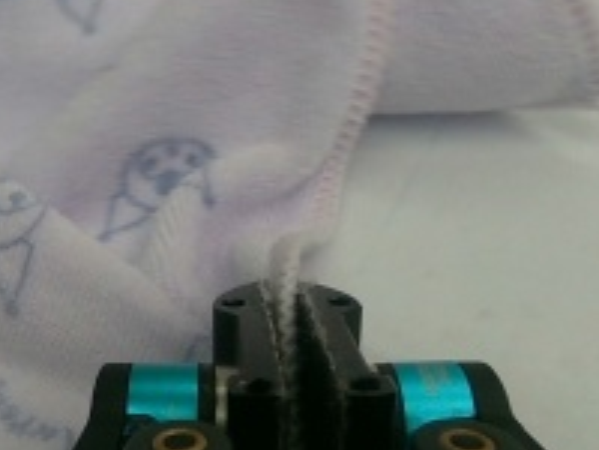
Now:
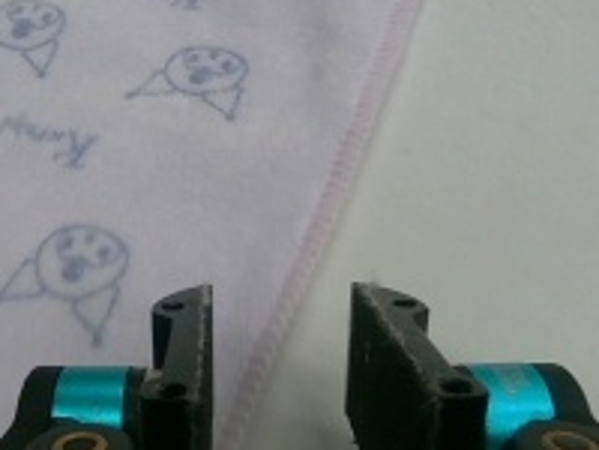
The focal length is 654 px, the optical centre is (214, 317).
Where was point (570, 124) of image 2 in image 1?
out of view
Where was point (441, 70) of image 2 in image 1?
out of view
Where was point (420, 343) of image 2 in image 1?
on the gripper
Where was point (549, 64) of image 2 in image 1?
out of view
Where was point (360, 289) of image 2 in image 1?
on the gripper
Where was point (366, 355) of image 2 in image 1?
on the gripper
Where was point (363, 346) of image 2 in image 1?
on the gripper
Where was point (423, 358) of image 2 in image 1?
on the gripper
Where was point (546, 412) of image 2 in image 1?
on the gripper
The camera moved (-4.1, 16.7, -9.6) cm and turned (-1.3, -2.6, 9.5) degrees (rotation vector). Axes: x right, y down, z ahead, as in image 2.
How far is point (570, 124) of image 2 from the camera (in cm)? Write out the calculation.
In image 1: out of view, so can't triangulate
Depth ≈ 14.1 cm
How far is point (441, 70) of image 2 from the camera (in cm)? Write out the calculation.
In image 1: out of view, so can't triangulate
Depth ≈ 15.2 cm
